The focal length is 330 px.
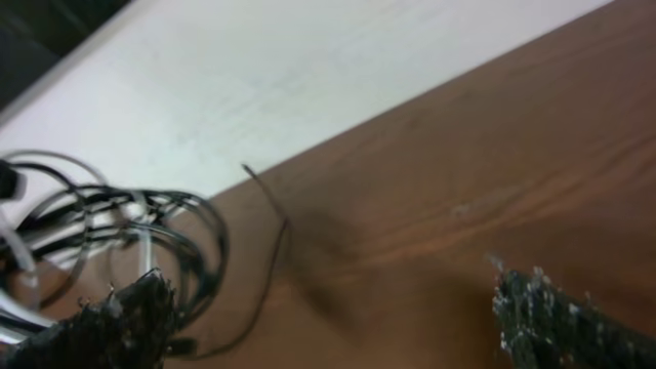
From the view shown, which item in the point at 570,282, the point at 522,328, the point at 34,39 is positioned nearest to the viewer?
the point at 522,328

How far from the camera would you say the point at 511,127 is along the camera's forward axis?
402 millimetres

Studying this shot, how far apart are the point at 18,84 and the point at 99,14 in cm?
27.2

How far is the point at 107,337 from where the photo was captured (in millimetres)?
72

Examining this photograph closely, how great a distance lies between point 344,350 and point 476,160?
257mm

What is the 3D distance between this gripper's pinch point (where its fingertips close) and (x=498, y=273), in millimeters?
238

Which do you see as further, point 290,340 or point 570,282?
point 290,340

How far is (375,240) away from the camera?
38.2 centimetres

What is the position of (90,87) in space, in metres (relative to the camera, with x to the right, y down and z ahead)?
(-0.447, -0.182, 0.629)

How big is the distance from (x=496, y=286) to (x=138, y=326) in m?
0.270

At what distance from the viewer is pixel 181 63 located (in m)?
0.588

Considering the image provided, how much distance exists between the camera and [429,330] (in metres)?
0.274

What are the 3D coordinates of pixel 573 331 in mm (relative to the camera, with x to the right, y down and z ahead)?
(49, 29, 65)

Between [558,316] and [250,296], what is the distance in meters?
0.398

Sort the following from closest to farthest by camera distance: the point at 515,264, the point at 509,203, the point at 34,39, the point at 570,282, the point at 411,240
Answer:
the point at 570,282 → the point at 515,264 → the point at 509,203 → the point at 411,240 → the point at 34,39

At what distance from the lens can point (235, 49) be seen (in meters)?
0.569

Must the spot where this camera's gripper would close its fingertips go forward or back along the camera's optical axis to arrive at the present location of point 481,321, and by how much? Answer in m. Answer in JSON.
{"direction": "forward", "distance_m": 0.163}

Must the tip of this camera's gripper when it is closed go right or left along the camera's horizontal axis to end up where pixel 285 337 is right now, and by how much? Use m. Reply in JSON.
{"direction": "left", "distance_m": 0.041}

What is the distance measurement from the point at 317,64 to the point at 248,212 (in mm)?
288

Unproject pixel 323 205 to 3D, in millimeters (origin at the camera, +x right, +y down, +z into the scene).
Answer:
(-2, 33, 490)

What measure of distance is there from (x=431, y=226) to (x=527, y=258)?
9.9 cm

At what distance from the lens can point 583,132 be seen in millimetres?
339

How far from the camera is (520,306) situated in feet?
0.258

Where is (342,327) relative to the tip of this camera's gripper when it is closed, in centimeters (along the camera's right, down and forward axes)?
(1.8, 10.4, 22.3)

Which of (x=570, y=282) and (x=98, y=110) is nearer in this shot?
(x=570, y=282)

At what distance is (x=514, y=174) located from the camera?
346 millimetres

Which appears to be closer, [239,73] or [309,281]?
[309,281]
